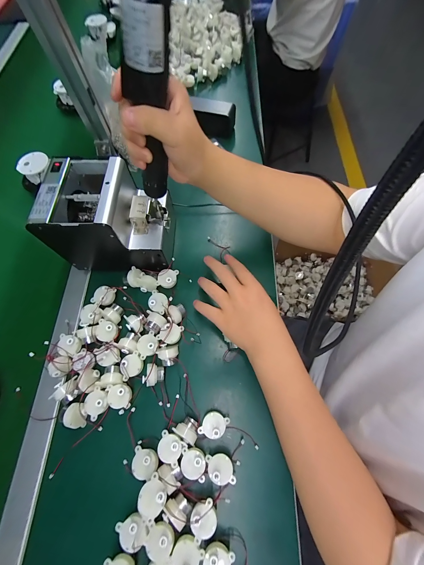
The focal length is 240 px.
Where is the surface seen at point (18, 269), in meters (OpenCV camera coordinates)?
(-0.668, -0.045, 0.813)

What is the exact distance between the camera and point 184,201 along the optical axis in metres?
0.48

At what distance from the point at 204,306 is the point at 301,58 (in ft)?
3.62

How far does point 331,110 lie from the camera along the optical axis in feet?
5.00

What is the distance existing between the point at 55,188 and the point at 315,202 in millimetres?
375

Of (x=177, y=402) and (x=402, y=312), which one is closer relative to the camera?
(x=402, y=312)

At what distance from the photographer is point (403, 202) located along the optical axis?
0.27 metres

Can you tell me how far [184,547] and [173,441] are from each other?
11.0 centimetres

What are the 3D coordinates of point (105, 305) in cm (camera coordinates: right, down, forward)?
(-18.1, 4.0, 40.0)

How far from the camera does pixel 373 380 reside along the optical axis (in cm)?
29.1

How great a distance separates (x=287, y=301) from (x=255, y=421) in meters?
0.66

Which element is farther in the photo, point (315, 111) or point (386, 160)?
point (386, 160)

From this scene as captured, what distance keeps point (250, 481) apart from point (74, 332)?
0.34 m

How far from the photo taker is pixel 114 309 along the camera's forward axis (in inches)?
15.44

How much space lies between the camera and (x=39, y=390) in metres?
0.36

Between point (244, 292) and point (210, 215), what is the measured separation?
207 mm

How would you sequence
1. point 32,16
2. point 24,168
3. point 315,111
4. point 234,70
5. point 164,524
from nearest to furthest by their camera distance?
point 164,524 < point 32,16 < point 24,168 < point 234,70 < point 315,111

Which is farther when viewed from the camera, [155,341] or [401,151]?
[401,151]

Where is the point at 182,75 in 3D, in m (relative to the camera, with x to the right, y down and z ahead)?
(-0.080, -0.549, 0.625)

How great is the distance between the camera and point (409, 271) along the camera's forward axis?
27.7 cm

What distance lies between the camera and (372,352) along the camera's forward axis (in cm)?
30.4

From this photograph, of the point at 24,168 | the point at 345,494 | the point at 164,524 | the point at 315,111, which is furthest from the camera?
the point at 315,111

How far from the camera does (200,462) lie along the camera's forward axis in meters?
0.31
